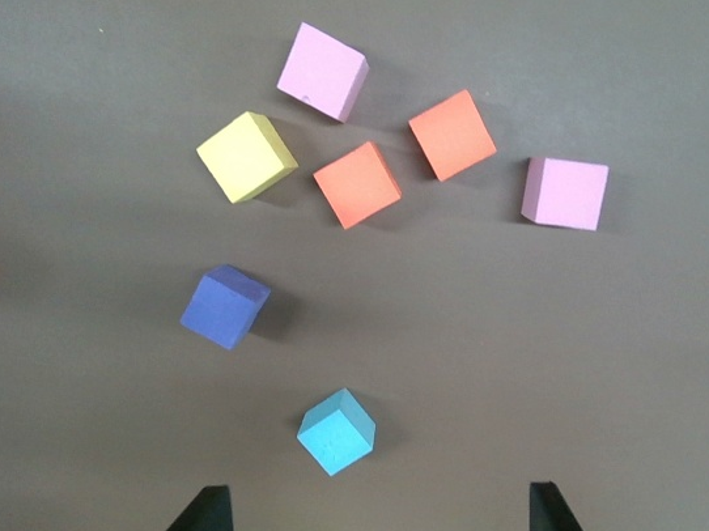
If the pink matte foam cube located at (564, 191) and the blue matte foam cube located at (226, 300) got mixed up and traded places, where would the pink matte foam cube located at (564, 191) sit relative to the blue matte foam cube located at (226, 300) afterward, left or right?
Left.
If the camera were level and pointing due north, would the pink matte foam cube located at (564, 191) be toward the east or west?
East.
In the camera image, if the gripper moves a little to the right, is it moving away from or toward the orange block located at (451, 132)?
Toward.
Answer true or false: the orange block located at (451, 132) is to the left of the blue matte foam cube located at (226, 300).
False.
